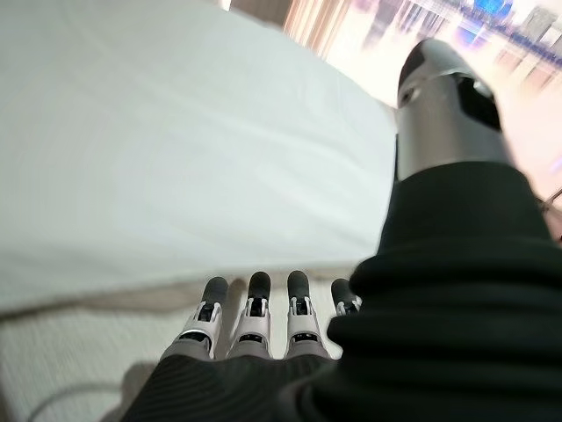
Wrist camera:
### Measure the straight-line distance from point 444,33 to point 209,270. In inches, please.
The distance is about 102.2 inches.

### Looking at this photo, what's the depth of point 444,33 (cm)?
Approximately 200.1 centimetres.

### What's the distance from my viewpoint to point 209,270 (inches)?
Approximately 8.3 inches.

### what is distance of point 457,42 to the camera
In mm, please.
It's roughly 2002 millimetres from the lens.

